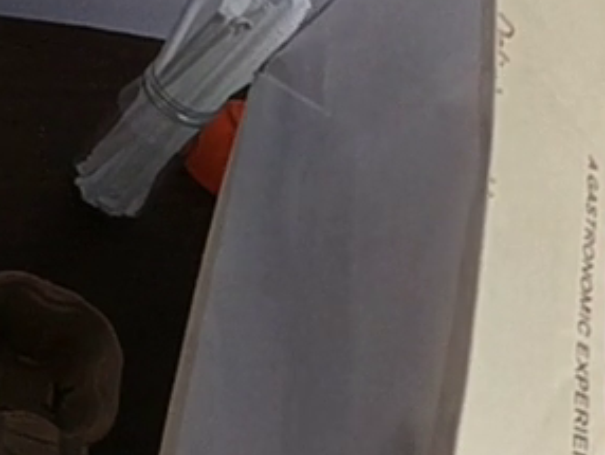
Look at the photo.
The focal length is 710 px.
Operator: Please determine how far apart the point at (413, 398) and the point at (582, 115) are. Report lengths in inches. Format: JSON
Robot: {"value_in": 3.1}
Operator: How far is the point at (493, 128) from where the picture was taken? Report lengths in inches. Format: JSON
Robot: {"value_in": 4.7}
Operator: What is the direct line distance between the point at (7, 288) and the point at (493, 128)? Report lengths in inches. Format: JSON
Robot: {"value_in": 14.4}
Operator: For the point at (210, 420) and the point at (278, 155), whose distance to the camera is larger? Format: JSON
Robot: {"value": "point at (278, 155)"}
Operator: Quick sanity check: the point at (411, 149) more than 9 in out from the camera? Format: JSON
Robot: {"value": false}
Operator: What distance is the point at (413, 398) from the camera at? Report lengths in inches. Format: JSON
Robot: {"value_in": 4.0}
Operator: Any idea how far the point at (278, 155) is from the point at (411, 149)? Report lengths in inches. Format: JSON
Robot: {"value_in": 1.7}
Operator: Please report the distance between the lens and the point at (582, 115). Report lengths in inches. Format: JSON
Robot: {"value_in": 5.6}
